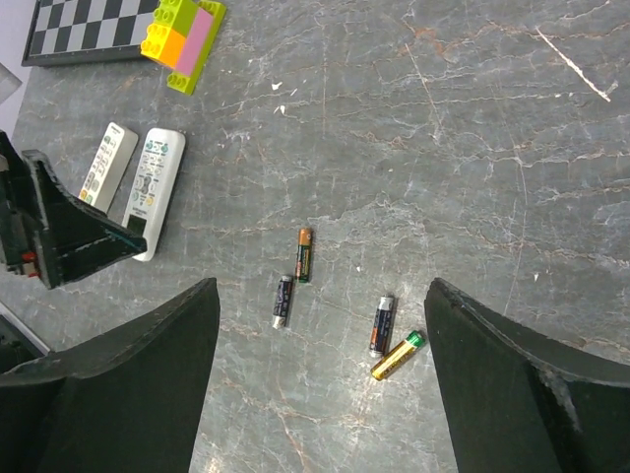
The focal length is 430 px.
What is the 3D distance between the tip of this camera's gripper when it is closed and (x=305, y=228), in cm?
19.4

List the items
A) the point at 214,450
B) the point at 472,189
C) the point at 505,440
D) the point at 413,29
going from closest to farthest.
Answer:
1. the point at 505,440
2. the point at 472,189
3. the point at 413,29
4. the point at 214,450

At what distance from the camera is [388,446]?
0.282 metres

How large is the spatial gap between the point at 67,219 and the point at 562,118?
347 millimetres

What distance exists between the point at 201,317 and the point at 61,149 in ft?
1.823

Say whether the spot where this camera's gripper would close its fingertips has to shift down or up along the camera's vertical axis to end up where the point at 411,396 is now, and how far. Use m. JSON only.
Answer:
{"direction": "down", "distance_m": 0.088}

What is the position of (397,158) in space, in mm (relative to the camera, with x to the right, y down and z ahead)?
(60, -57, 308)

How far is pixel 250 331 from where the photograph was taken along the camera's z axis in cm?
35.8

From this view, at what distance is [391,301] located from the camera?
11.47 inches

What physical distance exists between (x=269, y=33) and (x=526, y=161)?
26.0cm

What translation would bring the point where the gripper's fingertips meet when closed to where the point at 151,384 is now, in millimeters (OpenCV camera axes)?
(-38, 15, -58)

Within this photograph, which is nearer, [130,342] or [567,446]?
[567,446]

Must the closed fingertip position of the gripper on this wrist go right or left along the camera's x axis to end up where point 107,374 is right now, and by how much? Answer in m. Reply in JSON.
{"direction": "left", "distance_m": 0.038}

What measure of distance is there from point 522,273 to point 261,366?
21.0 cm

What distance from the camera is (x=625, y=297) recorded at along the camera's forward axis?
0.734 feet

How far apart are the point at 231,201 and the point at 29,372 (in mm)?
325

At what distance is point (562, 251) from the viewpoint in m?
0.243

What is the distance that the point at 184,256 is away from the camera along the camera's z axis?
0.414m

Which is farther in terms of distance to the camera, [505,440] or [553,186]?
[553,186]

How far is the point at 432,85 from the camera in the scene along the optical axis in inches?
11.84

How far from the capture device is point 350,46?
0.343 m

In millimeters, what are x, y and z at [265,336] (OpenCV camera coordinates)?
(-40, 82, 349)

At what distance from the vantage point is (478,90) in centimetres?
28.2

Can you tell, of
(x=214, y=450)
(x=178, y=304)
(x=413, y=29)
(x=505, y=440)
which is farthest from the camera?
(x=214, y=450)

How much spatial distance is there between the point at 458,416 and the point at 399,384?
0.180 meters

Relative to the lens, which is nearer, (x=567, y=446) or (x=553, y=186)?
(x=567, y=446)

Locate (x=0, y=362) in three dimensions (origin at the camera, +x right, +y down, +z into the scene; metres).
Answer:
(-0.368, 0.147, 0.504)
